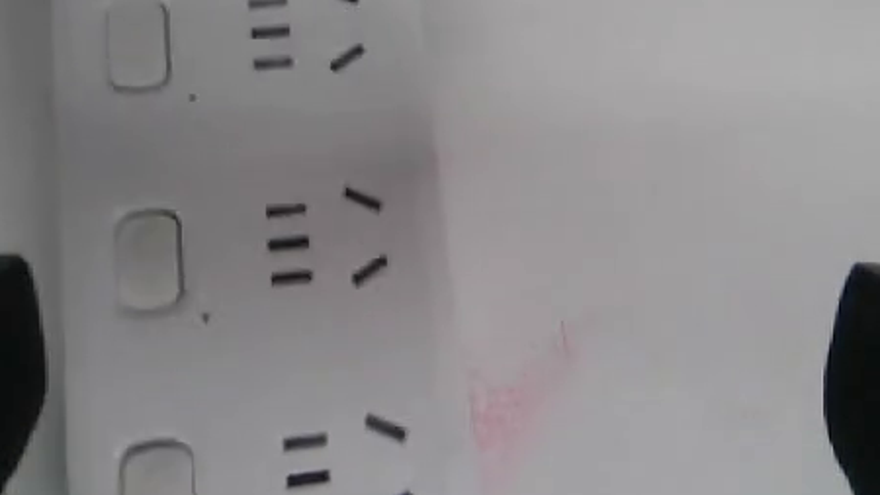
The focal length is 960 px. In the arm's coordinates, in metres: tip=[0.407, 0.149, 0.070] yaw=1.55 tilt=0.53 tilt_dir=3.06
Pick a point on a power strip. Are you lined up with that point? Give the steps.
Power strip: at (259, 304)
Where the gripper would land: (413, 346)
Error right in the image ≈ -0.029 m
Error up in the image ≈ 0.007 m
Image right, in the arm's axes = (cos(yaw), sin(yaw)) = (cos(1.55), sin(1.55)) = (0.021, 1.000)
Image up, in the arm's axes = (-sin(yaw), cos(yaw)) = (-1.000, 0.021)
Move = error right · image right + error up · image up = -0.029 · (0.021, 1.000) + 0.007 · (-1.000, 0.021) = (-0.008, -0.029) m
Target = tip + move = (0.407, 0.149) + (-0.008, -0.029) = (0.399, 0.120) m
Length of the move = √((-0.008)² + (-0.029)²) = 0.030 m
Lined up (within 0.02 m)? 0.030 ≥ 0.02, so no
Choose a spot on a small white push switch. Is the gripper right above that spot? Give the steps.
Small white push switch: at (159, 472)
Where the gripper would land: (413, 346)
Error right in the image ≈ -0.045 m
Error up in the image ≈ -0.023 m
Image right, in the arm's axes = (cos(yaw), sin(yaw)) = (cos(1.55), sin(1.55)) = (0.021, 1.000)
Image up, in the arm's axes = (-sin(yaw), cos(yaw)) = (-1.000, 0.021)
Move = error right · image right + error up · image up = -0.045 · (0.021, 1.000) + (-0.023) · (-1.000, 0.021) = (0.022, -0.045) m
Target = tip + move = (0.407, 0.149) + (0.022, -0.045) = (0.429, 0.104) m
Length of the move = √(0.022² + (-0.045)²) = 0.050 m
Lined up (within 0.02 m)? 0.050 ≥ 0.02, so no
